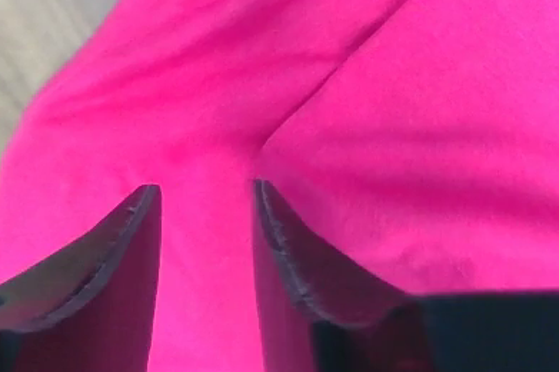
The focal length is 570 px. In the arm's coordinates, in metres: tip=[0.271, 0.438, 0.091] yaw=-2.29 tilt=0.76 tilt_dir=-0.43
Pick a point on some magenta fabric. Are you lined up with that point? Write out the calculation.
Magenta fabric: pixel (403, 16)
Where the gripper would land, going straight down: (248, 154)
Error right in the picture ≈ 0.050 m
Error up in the picture ≈ 0.046 m
Picture right, in the arm's axes = (cos(yaw), sin(yaw)) = (cos(-2.29), sin(-2.29)) = (-0.659, -0.752)
Picture up, in the arm's axes = (-sin(yaw), cos(yaw)) = (0.752, -0.659)
Move = error right · picture right + error up · picture up = 0.050 · (-0.659, -0.752) + 0.046 · (0.752, -0.659) = (0.002, -0.068) m
Goal = tip + move = (0.271, 0.438) + (0.002, -0.068) = (0.273, 0.370) m
Length of the move = √(0.002² + (-0.068)²) = 0.068 m
Lined up (within 0.02 m)? 0.068 ≥ 0.02, so no
